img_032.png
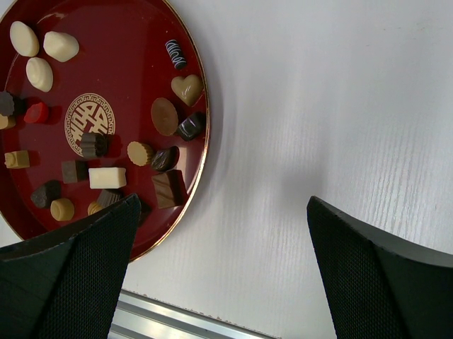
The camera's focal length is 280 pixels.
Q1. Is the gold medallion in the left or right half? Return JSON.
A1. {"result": "left"}

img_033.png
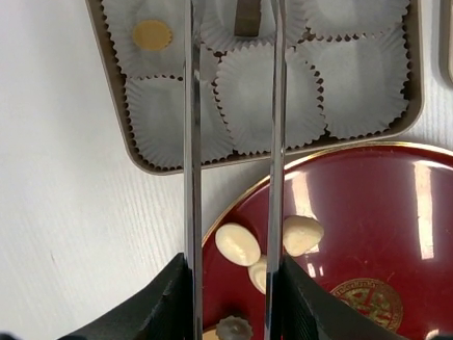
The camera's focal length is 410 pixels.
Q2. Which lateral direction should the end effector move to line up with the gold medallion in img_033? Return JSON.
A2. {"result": "right"}

